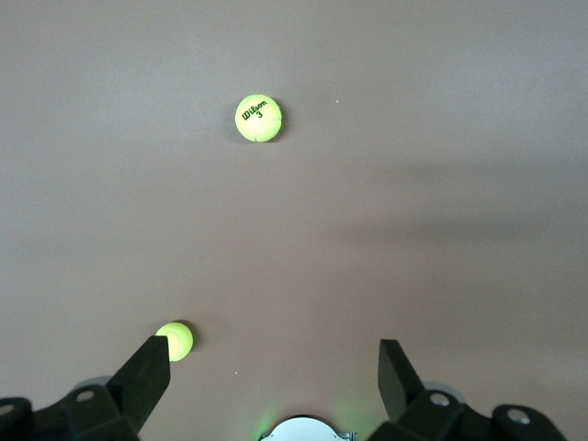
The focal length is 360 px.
Q1. Horizontal alignment with the ball near (258,117) requires moving which way, left or right? Tell me briefly.
A1. Looks like left.

Q2. How far is it, along the gripper's heading, from the fingertips to the ball near (258,117)? Tell me briefly.
A2. Something like 14.4 inches.

Q3. Where is the ball near (258,117) vertically relative to where my hand is pointing, in the wrist camera image? Tell me briefly.
A3. 7.3 inches up in the wrist view.

